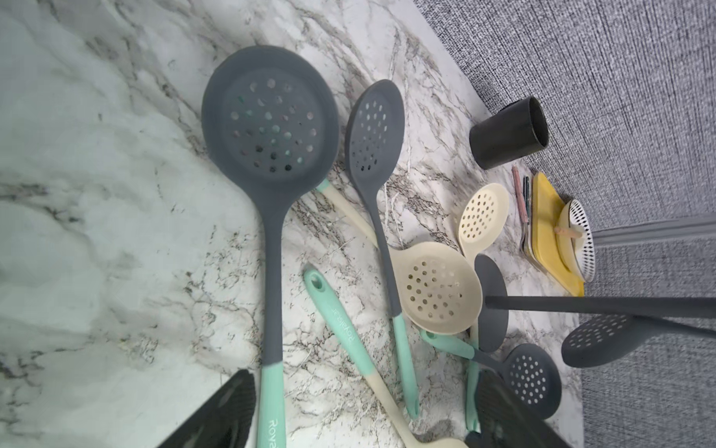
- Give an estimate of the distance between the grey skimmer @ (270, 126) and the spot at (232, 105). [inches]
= 1.2
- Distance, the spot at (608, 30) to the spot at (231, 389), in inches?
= 24.8
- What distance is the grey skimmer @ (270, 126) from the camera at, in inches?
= 8.4
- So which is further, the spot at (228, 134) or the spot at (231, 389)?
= spot at (228, 134)
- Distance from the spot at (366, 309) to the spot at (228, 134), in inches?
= 7.5
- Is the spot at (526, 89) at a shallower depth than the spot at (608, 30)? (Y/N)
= N
